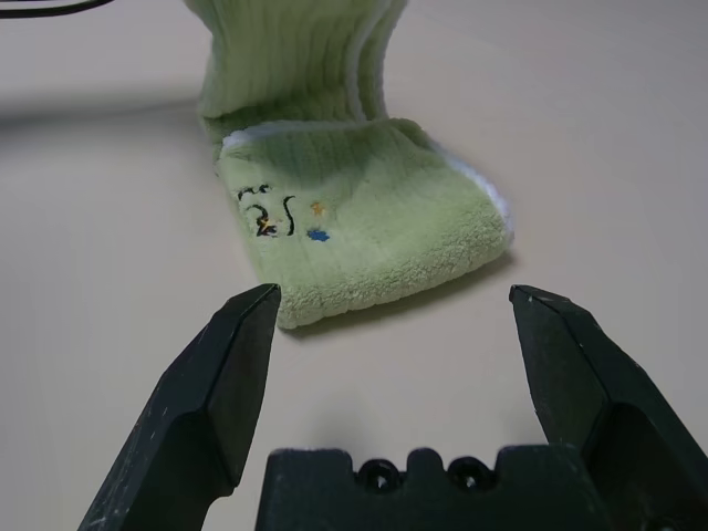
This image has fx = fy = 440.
- camera-to-surface at (129,284) distance: 19.7 cm.
- the surface at (604,160) range from camera: 31.7 cm.
- which nearer the surface at (528,464) vs the surface at (154,328): The surface at (528,464).
